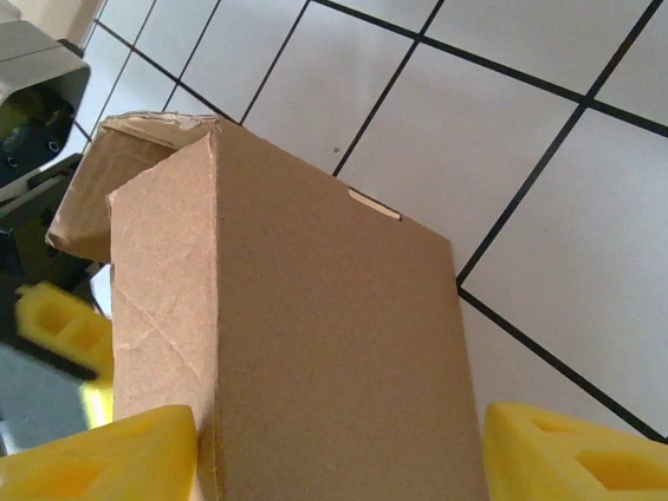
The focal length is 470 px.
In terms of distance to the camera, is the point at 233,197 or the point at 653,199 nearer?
the point at 233,197

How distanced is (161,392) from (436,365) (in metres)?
0.113

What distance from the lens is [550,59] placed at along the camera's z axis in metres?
0.216

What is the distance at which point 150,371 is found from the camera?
0.362 ft

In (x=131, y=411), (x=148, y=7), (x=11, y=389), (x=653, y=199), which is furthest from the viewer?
(x=148, y=7)

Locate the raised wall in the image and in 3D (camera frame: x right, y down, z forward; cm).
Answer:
(329,359), at (-0.1, 2.9, 12.6)

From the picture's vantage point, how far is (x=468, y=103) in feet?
0.775

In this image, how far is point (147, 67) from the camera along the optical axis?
425mm

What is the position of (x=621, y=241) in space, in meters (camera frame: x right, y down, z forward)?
(0.116, -0.004, 0.188)

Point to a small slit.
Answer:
(375, 205)

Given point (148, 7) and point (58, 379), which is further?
point (148, 7)

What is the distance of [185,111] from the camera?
1.238 ft

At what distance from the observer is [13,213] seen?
16.8cm

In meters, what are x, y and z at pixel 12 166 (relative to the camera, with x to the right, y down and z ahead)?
(-0.108, -0.029, 0.155)

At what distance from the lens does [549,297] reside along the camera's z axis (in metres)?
0.200

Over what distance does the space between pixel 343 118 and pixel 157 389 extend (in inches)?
8.35

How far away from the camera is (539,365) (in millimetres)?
197

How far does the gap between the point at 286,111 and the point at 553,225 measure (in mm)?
185

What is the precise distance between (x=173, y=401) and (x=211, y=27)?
35.4 cm
